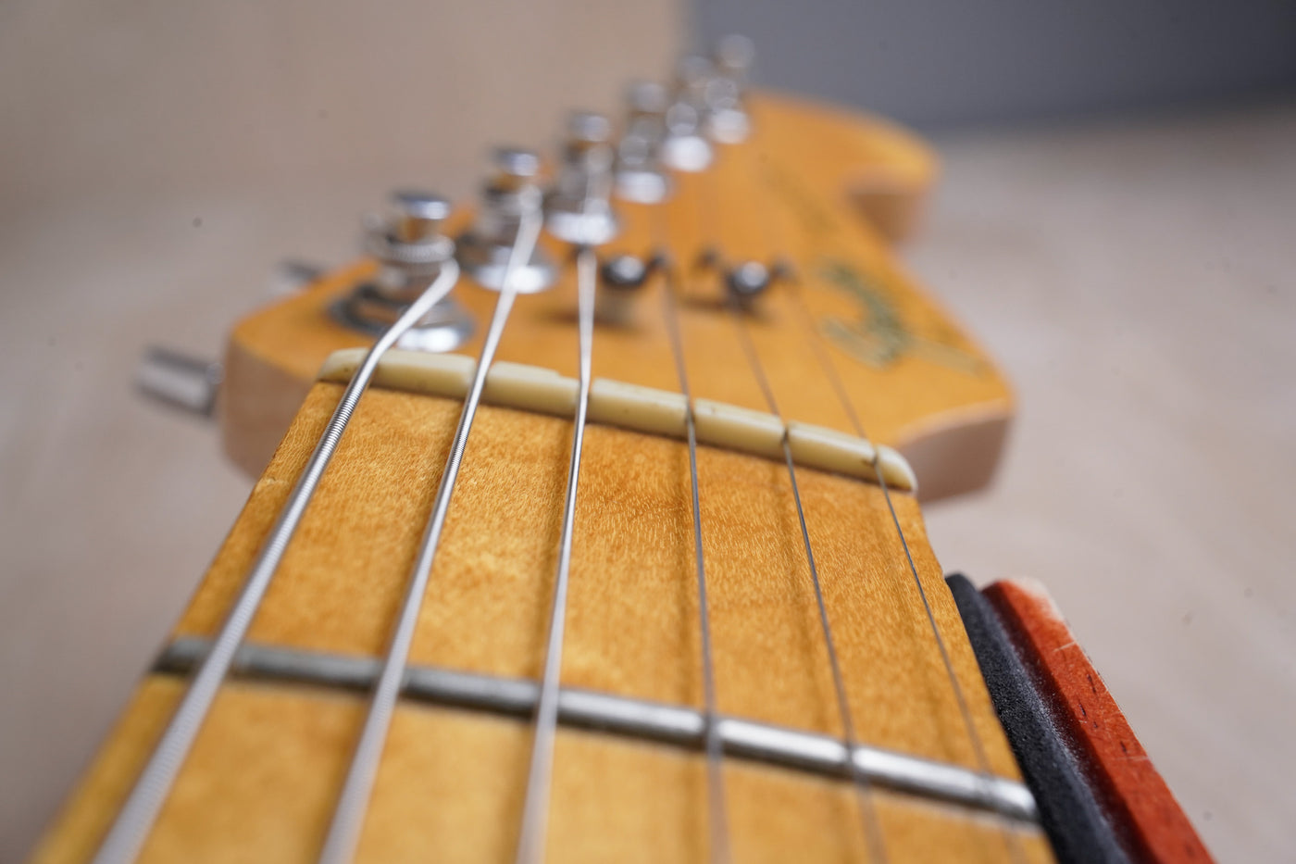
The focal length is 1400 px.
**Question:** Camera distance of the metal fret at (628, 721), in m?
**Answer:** 0.067 m.

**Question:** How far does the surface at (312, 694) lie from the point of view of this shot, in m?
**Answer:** 0.064 m.

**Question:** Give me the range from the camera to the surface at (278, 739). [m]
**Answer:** 0.061 m.

